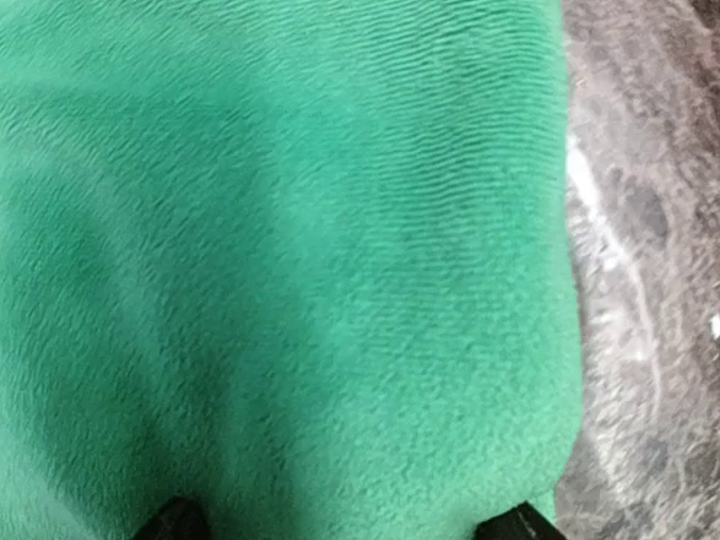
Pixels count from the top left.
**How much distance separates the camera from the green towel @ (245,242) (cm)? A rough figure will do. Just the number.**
9

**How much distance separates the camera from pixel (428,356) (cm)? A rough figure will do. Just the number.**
8

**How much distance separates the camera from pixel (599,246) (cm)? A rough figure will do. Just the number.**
10

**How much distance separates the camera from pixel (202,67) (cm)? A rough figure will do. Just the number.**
9

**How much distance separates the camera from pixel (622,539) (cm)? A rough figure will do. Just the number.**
10

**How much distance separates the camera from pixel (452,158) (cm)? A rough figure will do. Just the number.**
8

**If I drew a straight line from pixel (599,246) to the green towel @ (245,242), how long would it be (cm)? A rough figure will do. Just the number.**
7

